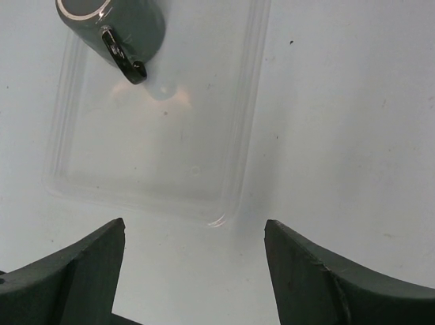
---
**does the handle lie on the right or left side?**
left

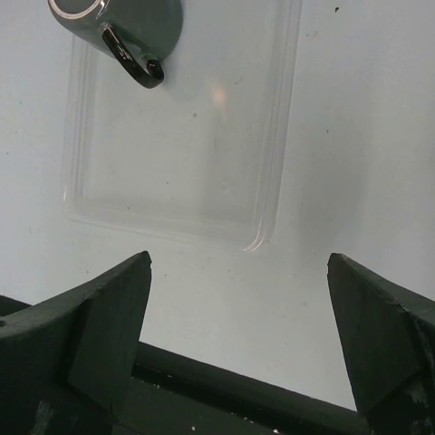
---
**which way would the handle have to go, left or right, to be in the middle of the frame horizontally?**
right

